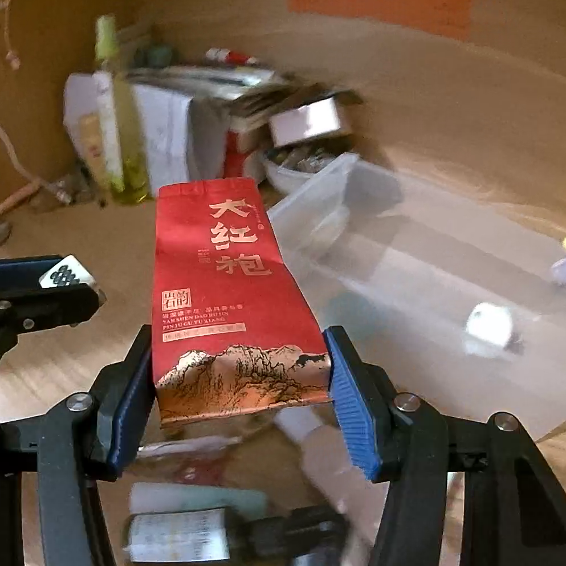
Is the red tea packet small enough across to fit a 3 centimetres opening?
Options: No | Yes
No
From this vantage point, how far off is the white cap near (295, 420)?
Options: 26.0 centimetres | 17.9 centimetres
17.9 centimetres
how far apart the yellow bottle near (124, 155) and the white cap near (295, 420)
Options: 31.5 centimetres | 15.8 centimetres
31.5 centimetres
